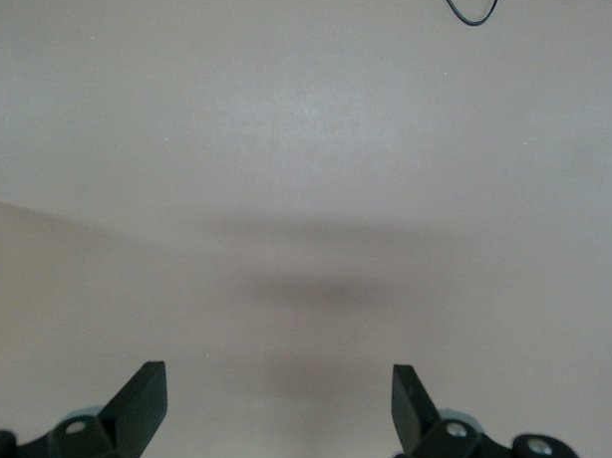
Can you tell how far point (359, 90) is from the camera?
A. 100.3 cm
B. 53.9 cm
B
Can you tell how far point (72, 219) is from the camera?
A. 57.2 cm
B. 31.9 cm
A
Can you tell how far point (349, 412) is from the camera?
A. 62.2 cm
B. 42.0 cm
A
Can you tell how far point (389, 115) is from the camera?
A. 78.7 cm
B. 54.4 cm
B
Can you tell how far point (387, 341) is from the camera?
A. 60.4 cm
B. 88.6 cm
A
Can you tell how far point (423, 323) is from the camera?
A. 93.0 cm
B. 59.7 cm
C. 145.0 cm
B
